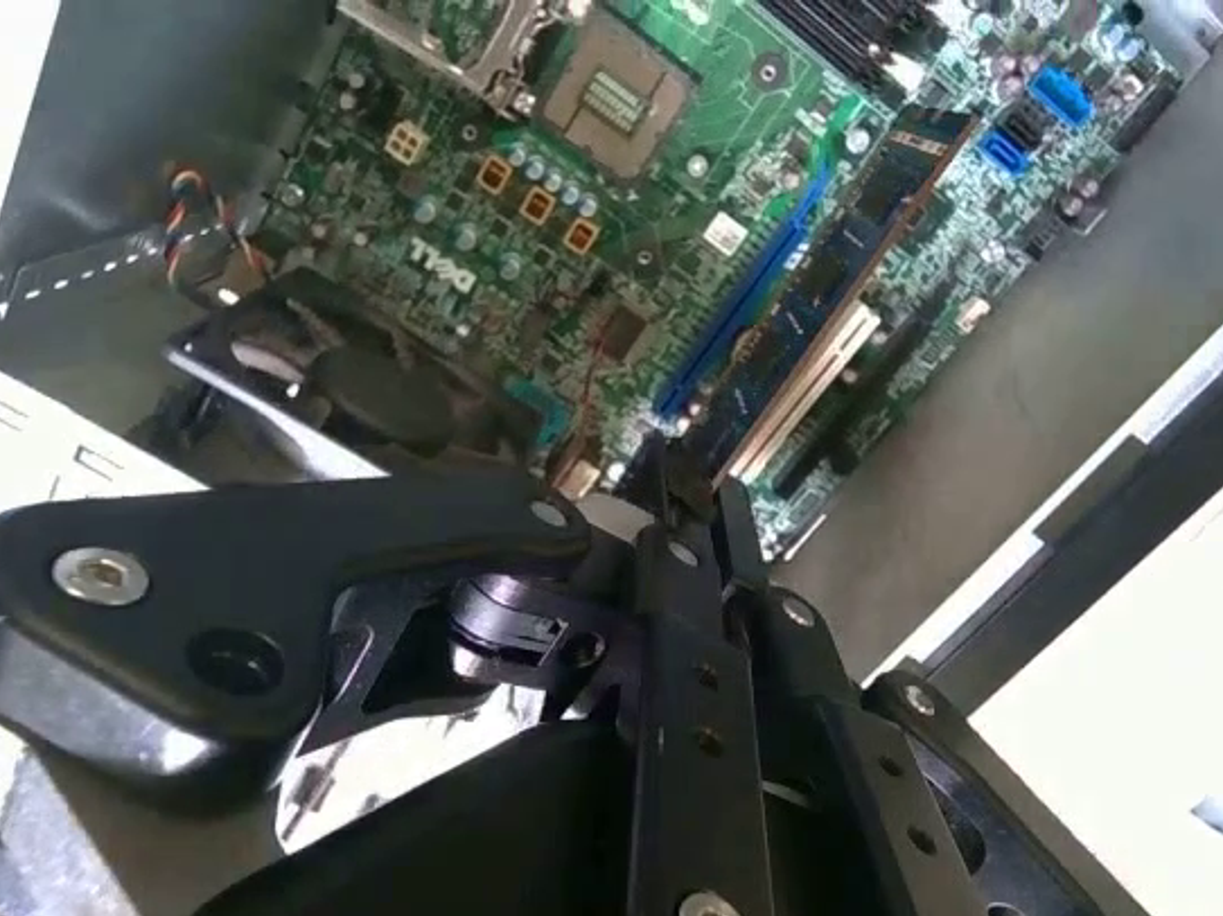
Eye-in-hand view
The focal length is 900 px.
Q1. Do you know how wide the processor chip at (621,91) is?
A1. approx. 40 millimeters

